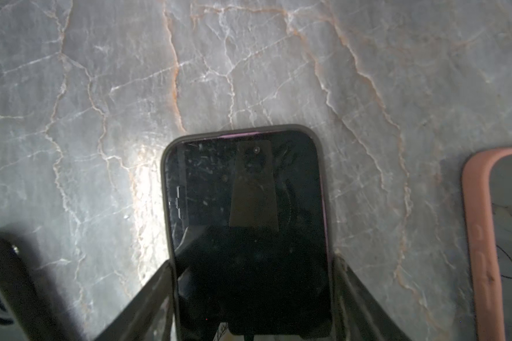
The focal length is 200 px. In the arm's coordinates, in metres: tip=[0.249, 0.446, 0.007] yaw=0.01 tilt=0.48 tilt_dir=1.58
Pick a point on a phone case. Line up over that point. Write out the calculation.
Phone case: at (485, 267)
Going straight down, the gripper lands at: (249, 272)
Error right in the picture ≈ 0.109 m
Error up in the picture ≈ 0.003 m
Picture right, in the arm's axes = (cos(yaw), sin(yaw)) = (cos(0.01), sin(0.01)) = (1.000, 0.010)
Picture up, in the arm's axes = (-sin(yaw), cos(yaw)) = (-0.010, 1.000)
Move = error right * picture right + error up * picture up = 0.109 * (1.000, 0.010) + 0.003 * (-0.010, 1.000) = (0.109, 0.004) m
Target = tip + move = (0.249, 0.446) + (0.109, 0.004) = (0.358, 0.450) m
Distance to move = sqrt(0.109^2 + 0.004^2) = 0.109 m
Lined up already (within 0.02 m)? 0.109 >= 0.02, so no
